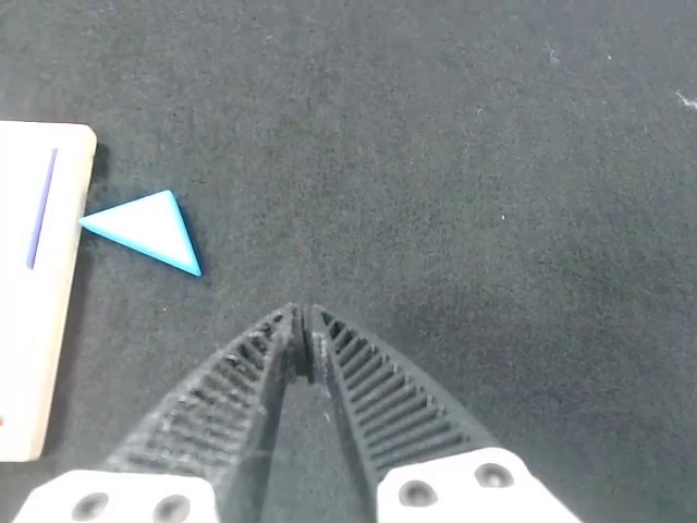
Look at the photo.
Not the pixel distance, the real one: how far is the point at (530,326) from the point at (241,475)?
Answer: 134 millimeters
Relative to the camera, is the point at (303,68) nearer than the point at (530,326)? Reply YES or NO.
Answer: NO
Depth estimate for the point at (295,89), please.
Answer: 211 millimeters
